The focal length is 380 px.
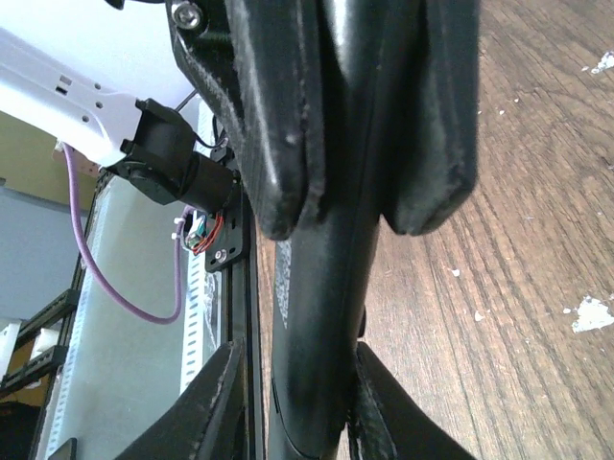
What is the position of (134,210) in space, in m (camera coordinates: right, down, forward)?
(-0.318, -0.037, 0.696)

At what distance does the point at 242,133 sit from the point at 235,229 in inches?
14.93

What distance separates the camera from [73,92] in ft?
1.044

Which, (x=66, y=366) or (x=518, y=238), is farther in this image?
(x=66, y=366)

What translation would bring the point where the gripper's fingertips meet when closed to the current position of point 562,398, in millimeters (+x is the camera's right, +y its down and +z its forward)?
(134, 54, 100)

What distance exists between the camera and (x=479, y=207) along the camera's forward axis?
261mm

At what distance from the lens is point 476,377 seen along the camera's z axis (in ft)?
0.740

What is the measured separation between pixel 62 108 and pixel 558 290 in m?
0.392

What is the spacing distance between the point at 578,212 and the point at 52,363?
2.633ft

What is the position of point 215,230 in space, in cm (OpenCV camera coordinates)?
(-10.9, 0.1, 45.5)

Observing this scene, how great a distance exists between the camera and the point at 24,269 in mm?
2610

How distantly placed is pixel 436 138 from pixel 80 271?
901 mm

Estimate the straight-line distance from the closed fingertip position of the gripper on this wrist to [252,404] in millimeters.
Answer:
276

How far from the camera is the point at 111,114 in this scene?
34.1cm

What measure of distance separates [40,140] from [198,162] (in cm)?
324.7

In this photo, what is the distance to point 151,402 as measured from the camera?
1.453 feet

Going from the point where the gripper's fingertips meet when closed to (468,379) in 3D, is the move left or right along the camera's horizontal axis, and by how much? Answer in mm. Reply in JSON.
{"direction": "right", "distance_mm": 99}

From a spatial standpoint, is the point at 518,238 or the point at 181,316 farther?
the point at 181,316

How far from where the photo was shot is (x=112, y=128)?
0.342 metres

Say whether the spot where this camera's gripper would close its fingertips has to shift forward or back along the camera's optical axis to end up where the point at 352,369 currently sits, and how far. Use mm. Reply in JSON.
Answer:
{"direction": "back", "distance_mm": 22}

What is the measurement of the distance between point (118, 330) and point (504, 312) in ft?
1.771

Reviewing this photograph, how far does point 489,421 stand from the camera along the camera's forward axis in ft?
0.699

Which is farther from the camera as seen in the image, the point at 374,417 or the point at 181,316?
the point at 181,316

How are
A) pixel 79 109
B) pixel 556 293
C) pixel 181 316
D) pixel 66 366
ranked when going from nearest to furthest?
1. pixel 556 293
2. pixel 79 109
3. pixel 181 316
4. pixel 66 366

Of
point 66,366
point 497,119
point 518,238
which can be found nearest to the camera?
point 518,238

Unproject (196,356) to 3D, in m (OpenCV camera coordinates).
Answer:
(-0.121, 0.140, 0.415)

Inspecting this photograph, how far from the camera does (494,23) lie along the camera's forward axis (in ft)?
0.997
